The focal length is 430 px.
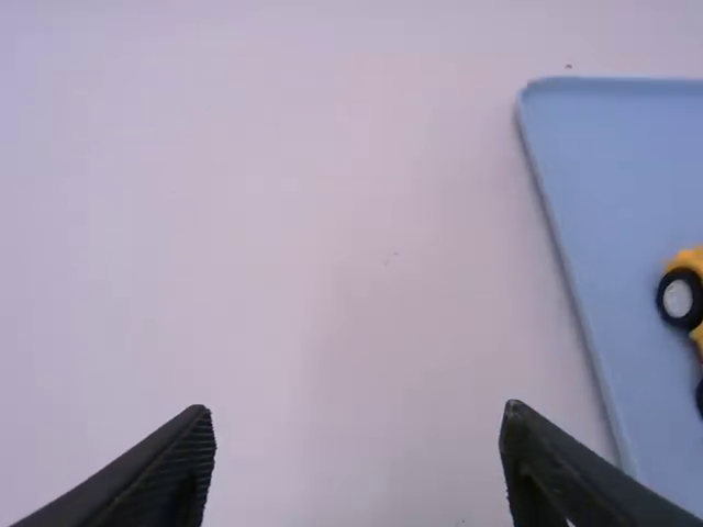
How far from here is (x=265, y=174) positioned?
0.260 metres

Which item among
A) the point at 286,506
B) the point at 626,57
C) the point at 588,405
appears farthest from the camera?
the point at 626,57

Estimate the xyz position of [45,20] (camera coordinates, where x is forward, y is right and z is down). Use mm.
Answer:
(356, -256, -207)

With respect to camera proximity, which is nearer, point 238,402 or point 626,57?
point 238,402

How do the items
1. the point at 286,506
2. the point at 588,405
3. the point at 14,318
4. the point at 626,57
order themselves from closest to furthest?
the point at 286,506
the point at 588,405
the point at 14,318
the point at 626,57

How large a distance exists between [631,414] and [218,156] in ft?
0.840

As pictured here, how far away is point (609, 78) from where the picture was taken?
296mm

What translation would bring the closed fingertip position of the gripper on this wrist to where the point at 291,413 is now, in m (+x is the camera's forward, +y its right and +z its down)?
(0.088, -0.027, 0.027)

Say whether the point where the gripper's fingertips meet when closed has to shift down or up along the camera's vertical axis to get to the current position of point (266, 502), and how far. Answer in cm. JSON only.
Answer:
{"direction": "down", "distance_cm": 5.5}

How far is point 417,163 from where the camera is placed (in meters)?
0.265

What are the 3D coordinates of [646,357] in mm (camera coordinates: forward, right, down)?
(193, 132, 40)

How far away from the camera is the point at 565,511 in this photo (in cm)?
6.7

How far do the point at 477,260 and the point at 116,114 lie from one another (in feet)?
0.837

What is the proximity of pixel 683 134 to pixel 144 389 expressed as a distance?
349mm

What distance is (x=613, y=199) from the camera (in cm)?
24.6

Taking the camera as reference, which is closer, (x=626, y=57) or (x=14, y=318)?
(x=14, y=318)

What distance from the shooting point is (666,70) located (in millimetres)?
322

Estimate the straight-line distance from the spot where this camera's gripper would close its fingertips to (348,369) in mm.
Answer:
99

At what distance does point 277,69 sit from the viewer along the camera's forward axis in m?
0.319

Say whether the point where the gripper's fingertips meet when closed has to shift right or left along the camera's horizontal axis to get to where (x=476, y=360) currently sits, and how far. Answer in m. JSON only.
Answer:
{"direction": "right", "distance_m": 0.056}

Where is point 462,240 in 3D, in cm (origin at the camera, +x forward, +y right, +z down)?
(23.3, 5.9, -1.5)

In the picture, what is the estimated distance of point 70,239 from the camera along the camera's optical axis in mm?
232

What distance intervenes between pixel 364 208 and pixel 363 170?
30 mm

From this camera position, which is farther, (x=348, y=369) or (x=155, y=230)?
(x=155, y=230)

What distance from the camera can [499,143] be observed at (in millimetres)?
275

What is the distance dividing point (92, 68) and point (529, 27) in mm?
348

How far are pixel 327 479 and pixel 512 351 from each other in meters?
0.099
